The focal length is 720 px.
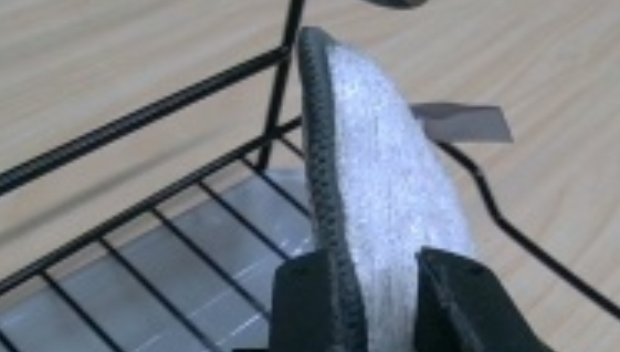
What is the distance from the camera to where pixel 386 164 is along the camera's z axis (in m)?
0.13

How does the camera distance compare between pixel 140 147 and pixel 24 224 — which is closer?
pixel 24 224

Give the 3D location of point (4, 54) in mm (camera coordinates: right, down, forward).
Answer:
(-117, -46, 283)

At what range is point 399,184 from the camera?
13.3 cm

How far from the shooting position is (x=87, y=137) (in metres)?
0.17

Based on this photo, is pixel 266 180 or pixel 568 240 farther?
pixel 568 240

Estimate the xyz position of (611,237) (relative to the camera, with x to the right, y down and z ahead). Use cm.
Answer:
(12.1, 2.5, 28.5)

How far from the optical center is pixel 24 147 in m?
0.25

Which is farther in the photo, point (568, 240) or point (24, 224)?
point (568, 240)

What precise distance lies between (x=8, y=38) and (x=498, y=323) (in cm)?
26.1

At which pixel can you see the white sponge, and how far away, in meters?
(382, 171), 0.131 meters

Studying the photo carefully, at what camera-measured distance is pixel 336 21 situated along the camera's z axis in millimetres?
350

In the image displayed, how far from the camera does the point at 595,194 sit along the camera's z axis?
0.30 metres

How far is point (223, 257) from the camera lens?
0.711 feet

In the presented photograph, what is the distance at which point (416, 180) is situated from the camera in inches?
5.42

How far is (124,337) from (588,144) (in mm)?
228

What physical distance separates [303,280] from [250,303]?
0.12 meters
